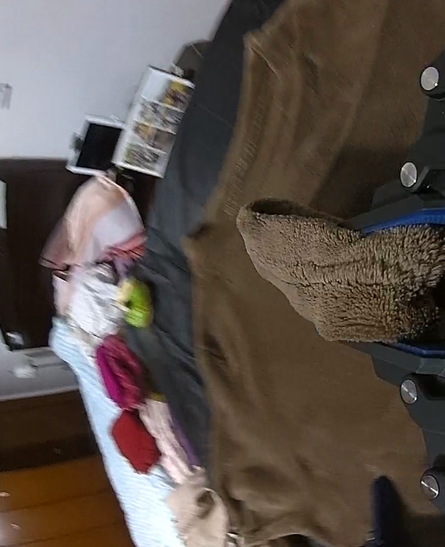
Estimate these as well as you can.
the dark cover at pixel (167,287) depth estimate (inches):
18.6
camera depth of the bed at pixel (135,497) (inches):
51.6
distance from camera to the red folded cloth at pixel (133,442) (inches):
42.8
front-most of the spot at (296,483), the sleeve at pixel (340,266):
sleeve at pixel (340,266)
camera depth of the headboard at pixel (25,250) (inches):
49.9
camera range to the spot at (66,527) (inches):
80.9
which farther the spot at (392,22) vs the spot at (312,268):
spot at (392,22)
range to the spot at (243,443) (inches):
12.5
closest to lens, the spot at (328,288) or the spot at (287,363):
spot at (328,288)
